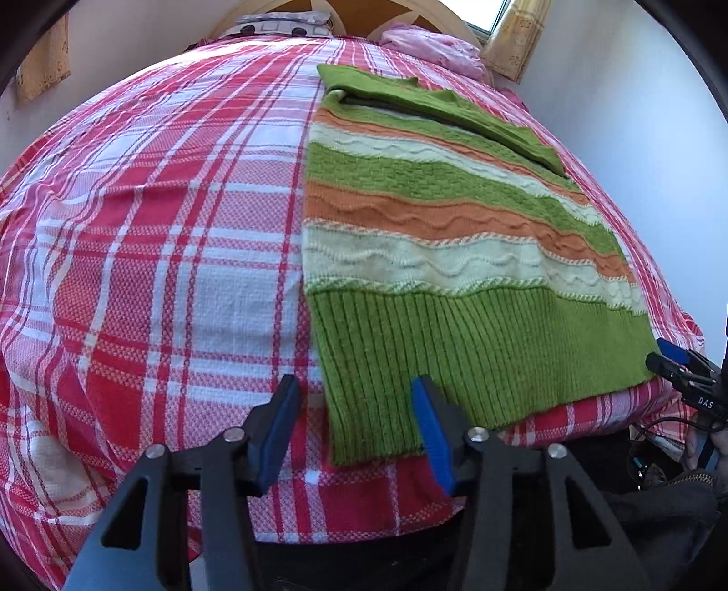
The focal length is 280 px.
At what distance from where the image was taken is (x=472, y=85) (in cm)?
71.2

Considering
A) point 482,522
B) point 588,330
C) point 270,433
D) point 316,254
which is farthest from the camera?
point 588,330

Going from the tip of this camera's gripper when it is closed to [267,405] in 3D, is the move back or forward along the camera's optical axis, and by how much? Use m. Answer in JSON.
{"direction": "back", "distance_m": 0.040}

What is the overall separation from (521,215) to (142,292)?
251 mm

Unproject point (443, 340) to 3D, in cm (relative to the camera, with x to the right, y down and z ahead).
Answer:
(4.1, 1.4, 12.6)

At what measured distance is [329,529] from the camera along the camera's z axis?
0.096m

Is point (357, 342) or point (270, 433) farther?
point (357, 342)

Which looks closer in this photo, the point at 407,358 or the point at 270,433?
the point at 270,433

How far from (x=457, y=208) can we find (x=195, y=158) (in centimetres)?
18.8

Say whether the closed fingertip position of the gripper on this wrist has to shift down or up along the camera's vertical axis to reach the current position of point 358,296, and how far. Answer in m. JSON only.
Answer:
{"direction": "up", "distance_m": 0.041}

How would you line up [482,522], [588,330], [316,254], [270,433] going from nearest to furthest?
1. [482,522]
2. [270,433]
3. [316,254]
4. [588,330]

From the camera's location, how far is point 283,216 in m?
0.143

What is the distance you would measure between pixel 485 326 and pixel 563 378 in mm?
69

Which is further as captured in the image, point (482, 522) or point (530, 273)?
point (530, 273)

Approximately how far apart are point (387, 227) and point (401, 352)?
0.071m

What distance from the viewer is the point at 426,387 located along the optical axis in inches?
4.01

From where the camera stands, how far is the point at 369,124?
218mm

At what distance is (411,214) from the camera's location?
0.159 m

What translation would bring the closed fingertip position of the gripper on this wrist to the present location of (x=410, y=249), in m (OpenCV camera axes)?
(0.030, -0.067, 0.014)

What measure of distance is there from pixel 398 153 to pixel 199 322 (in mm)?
185

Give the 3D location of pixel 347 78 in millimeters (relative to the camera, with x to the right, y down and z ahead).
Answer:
(-10, -295, 263)

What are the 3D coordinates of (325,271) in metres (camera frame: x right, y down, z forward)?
(-0.014, -0.018, 0.127)

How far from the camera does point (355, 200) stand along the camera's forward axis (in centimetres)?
15.3

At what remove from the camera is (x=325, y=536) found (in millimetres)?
94

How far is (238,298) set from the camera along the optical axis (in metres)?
0.120

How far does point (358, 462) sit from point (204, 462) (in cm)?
6.3

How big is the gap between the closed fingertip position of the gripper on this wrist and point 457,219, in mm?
118
